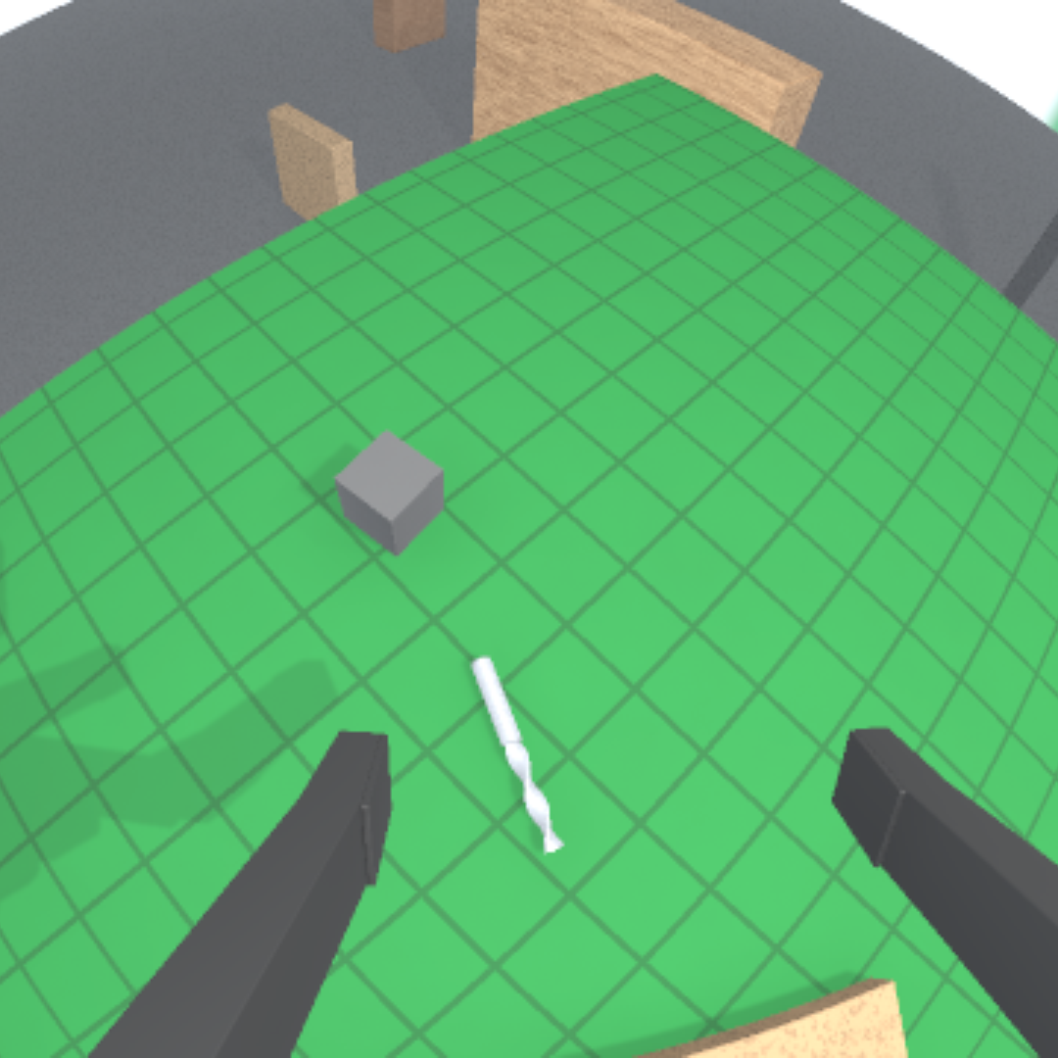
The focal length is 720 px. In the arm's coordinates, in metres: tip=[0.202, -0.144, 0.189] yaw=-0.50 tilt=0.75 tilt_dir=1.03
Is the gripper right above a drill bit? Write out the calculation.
Drill bit: at (515, 747)
Going straight down, the gripper lands at: (528, 844)
Error right in the image ≈ -0.006 m
Error up in the image ≈ 0.039 m
Image right, in the arm's axes = (cos(yaw), sin(yaw)) = (cos(-0.50), sin(-0.50)) = (0.878, -0.479)
Image up, in the arm's axes = (-sin(yaw), cos(yaw)) = (0.479, 0.878)
Move = error right · image right + error up · image up = -0.006 · (0.878, -0.479) + 0.039 · (0.479, 0.878) = (0.013, 0.037) m
New position = tip + move = (0.202, -0.144) + (0.013, 0.037) = (0.215, -0.107) m
Distance to move = √(0.013² + 0.037²) = 0.039 m
Lined up (within 0.02 m)? 0.039 ≥ 0.02, so no
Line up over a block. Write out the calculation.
Block: at (392, 492)
Going straight down, the gripper lands at: (528, 844)
Error right in the image ≈ -0.061 m
Error up in the image ≈ 0.140 m
Image right, in the arm's axes = (cos(yaw), sin(yaw)) = (cos(-0.50), sin(-0.50)) = (0.878, -0.479)
Image up, in the arm's axes = (-sin(yaw), cos(yaw)) = (0.479, 0.878)
Move = error right · image right + error up · image up = -0.061 · (0.878, -0.479) + 0.140 · (0.479, 0.878) = (0.014, 0.152) m
New position = tip + move = (0.202, -0.144) + (0.014, 0.152) = (0.216, 0.008) m
Distance to move = √(0.014² + 0.152²) = 0.153 m
Lined up to begin with (within 0.02 m)? 0.153 ≥ 0.02, so no
